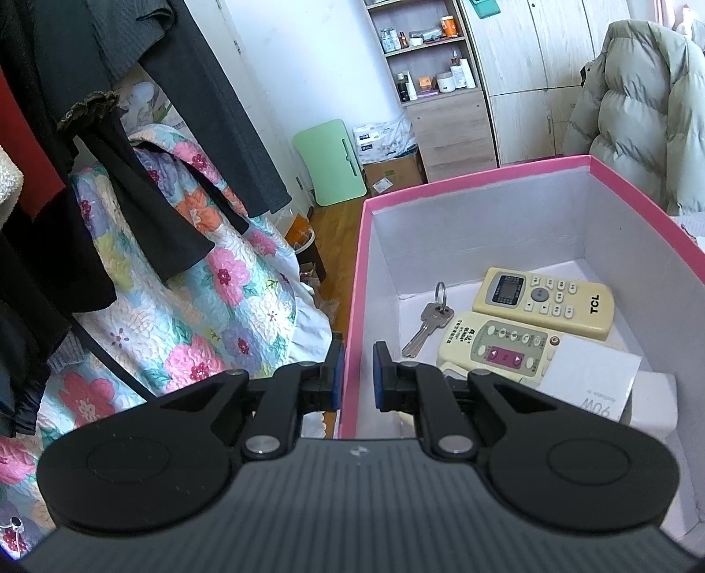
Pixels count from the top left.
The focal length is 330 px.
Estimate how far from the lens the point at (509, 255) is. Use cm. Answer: about 28.0 centimeters
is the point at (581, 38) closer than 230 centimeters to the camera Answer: yep
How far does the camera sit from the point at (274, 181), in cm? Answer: about 77.0 centimeters
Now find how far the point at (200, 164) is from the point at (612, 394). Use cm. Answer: about 91.2 centimeters
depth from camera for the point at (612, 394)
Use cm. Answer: about 13.2 centimeters
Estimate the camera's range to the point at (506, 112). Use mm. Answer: about 1570 millimeters
